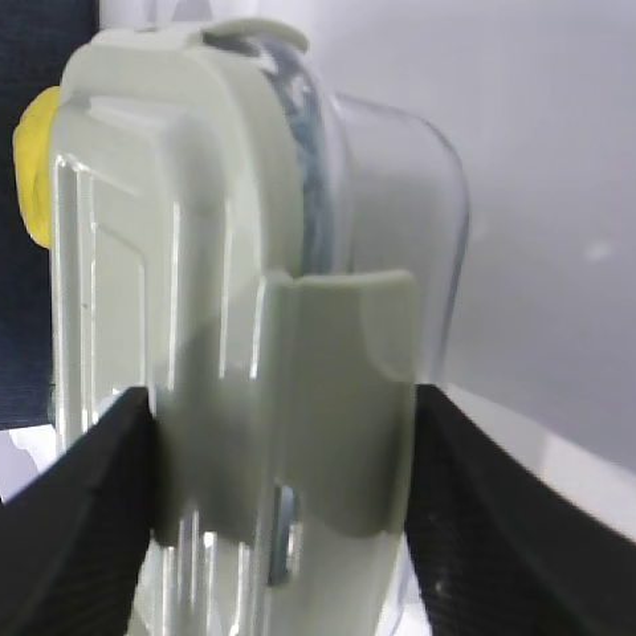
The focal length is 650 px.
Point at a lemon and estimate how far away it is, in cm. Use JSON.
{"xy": [35, 164], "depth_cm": 25.2}
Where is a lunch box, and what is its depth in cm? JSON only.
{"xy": [244, 265], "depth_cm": 9.1}
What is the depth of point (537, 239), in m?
0.118
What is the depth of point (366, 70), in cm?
15.0
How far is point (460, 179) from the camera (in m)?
0.130
